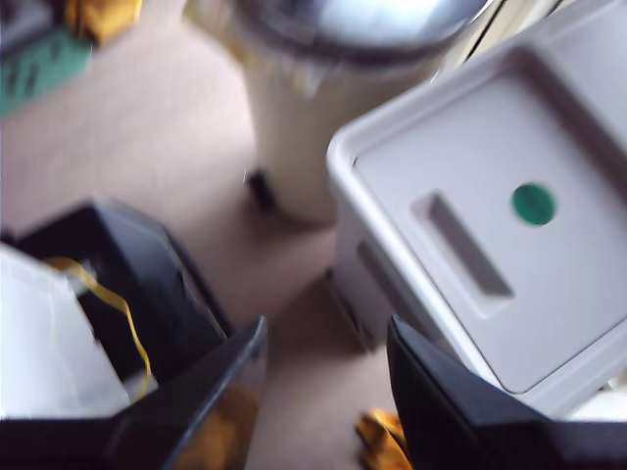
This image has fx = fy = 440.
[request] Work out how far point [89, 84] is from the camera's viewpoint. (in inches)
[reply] About 43 inches
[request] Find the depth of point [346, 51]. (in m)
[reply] About 0.40 meters
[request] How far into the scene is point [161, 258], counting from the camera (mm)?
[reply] About 885 millimeters
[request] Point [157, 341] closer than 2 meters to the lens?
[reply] Yep
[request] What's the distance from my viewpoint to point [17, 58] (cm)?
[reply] About 108 centimeters
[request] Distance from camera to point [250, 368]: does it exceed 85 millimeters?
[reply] Yep
